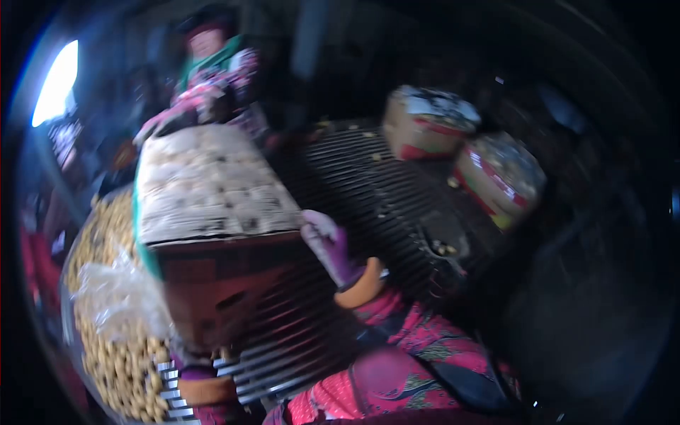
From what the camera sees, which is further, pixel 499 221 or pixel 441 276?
pixel 499 221

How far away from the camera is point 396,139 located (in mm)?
964

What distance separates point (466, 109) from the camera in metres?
0.890

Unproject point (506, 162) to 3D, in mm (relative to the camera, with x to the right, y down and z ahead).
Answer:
(682, -231, 758)

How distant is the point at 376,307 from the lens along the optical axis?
333 mm

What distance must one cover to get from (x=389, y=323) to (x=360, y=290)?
0.092 m

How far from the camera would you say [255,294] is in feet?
1.117

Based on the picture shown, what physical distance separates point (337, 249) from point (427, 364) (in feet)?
0.698

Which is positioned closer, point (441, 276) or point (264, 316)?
point (264, 316)

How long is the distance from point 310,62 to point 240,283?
96.6 centimetres

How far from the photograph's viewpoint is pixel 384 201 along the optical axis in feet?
2.846

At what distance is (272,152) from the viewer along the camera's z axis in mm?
912

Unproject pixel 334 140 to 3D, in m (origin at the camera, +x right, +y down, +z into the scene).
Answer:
(-0.081, -0.365, 1.022)

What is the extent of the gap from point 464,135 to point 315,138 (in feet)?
2.321

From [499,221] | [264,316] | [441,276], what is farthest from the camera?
[499,221]

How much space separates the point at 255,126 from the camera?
0.820 meters

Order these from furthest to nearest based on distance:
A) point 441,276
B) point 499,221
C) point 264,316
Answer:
point 499,221 → point 441,276 → point 264,316

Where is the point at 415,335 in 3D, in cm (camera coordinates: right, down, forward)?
(10.2, 19.0, 29.7)

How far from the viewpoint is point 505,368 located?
143 millimetres

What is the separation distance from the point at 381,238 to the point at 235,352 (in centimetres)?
58.7

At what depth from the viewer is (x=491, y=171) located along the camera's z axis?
0.793 meters

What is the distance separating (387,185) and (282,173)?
45.3cm
